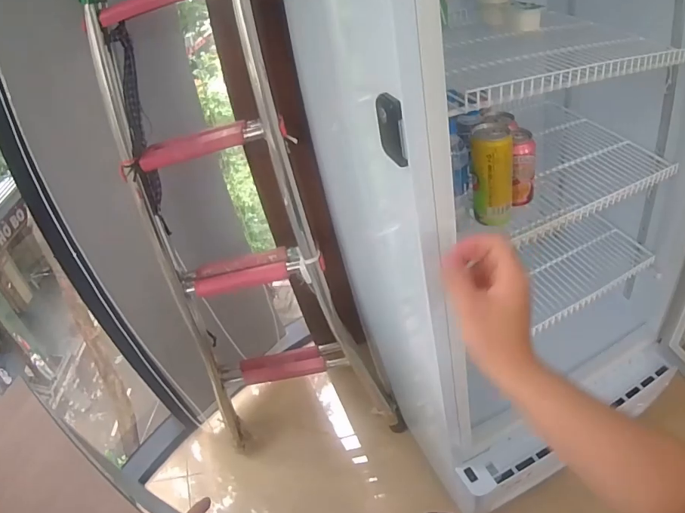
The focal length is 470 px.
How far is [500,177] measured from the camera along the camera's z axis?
59.8 cm

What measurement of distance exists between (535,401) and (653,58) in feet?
1.663

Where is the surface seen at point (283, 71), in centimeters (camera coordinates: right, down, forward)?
(-14.8, -41.1, 98.5)

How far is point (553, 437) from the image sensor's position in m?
0.374

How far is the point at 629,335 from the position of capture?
920 millimetres

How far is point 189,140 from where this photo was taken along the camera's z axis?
2.758ft

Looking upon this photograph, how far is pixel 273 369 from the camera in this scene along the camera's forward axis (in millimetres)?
1181

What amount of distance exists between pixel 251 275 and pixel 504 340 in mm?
725

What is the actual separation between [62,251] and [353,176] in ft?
2.422

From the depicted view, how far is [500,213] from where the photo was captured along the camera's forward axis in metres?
0.638

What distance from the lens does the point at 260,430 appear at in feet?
4.417

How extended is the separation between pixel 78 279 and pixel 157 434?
0.632 m

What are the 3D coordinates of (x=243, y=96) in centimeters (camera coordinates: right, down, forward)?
(-20.3, -30.3, 84.8)

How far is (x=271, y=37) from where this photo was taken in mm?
910

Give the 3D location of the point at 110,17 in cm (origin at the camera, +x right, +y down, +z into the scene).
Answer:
(-45.5, -42.1, 69.5)

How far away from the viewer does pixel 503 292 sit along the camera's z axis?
402mm
